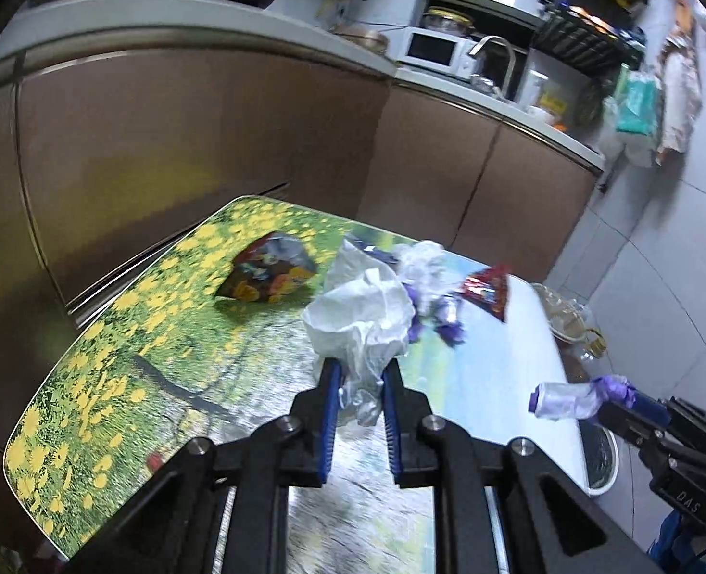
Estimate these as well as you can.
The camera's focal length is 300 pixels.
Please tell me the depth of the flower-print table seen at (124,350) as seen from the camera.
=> 225 millimeters
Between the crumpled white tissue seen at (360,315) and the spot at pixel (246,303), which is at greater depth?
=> the spot at pixel (246,303)
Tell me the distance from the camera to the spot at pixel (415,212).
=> 1205 millimeters
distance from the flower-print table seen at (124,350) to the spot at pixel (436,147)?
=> 1141 millimeters
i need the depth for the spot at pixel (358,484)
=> 191 millimeters
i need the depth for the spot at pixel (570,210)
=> 904 millimeters
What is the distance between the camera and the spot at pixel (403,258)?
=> 353 millimeters
